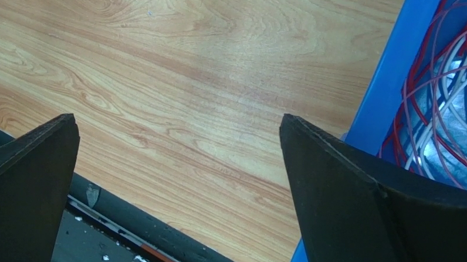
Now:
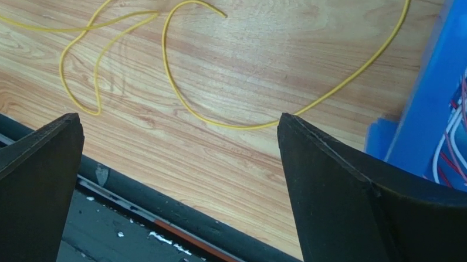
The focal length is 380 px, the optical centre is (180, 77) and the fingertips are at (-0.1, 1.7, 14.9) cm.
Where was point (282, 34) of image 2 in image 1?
[273, 57]
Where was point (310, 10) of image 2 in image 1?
[300, 34]
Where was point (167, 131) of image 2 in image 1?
[158, 150]
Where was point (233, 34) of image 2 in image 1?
[226, 56]
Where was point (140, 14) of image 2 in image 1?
[140, 35]
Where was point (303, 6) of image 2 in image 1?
[293, 30]
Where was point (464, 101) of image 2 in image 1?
[435, 118]
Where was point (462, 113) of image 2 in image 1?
[432, 130]
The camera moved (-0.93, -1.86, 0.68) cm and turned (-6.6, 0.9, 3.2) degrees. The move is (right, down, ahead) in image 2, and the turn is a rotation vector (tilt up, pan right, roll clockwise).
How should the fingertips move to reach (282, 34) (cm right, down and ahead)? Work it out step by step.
In image 1: (273, 57)
Lens distortion: small
Corrected for the turn = (273, 57) rotated by (6.6, -0.9, -3.2) degrees = (265, 8)
Parallax in y = 8 - 34 = -26 px
Pixels from centre = 8 - 77 = -69 px
Depth = (focal length × move down - pixels from centre × move ahead) / parallax = (380 × (-1.86) - (-69) × 0.68) / (-26) = (-706.8 - (-46.92)) / (-26) = -659.88 / (-26) = 25.4 cm
Right of the camera = (x - centre x) × depth / focal length = (282 - 180) × 25.4 / 380 = 6.8 cm
Down from the camera = (y - centre y) × depth / focal length = (34 - 77) × 25.4 / 380 = -2.9 cm
From the fingertips = (right, down, depth) - fingertips = (6.8, -2.9, 25.4) - (-0.1, 1.7, 14.9) = (6.9, -4.6, 10.5) cm
Is that point where the fingertips would close? no
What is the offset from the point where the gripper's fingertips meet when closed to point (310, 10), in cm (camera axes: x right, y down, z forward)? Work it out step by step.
In image 1: (300, 34)
Lens distortion: small
Corrected for the turn = (300, 34) rotated by (6.6, -0.9, -3.2) degrees = (292, -17)
Parallax in y = -17 - 10 = -27 px
Pixels from centre = -17 - 77 = -94 px
Depth = (focal length × move down - pixels from centre × move ahead) / parallax = (380 × (-1.86) - (-94) × 0.68) / (-27) = (-706.8 - (-63.92)) / (-27) = -642.88 / (-27) = 23.8 cm
Right of the camera = (x - centre x) × depth / focal length = (310 - 180) × 23.8 / 380 = 8.1 cm
Down from the camera = (y - centre y) × depth / focal length = (10 - 77) × 23.8 / 380 = -4.2 cm
From the fingertips = (right, down, depth) - fingertips = (8.1, -4.2, 23.8) - (-0.1, 1.7, 14.9) = (8.2, -5.9, 8.9) cm
Is that point where the fingertips would close? no
